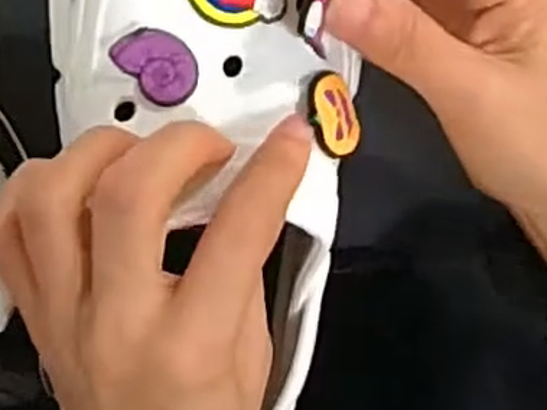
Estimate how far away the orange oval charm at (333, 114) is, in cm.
29.3
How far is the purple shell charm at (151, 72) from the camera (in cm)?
29.1
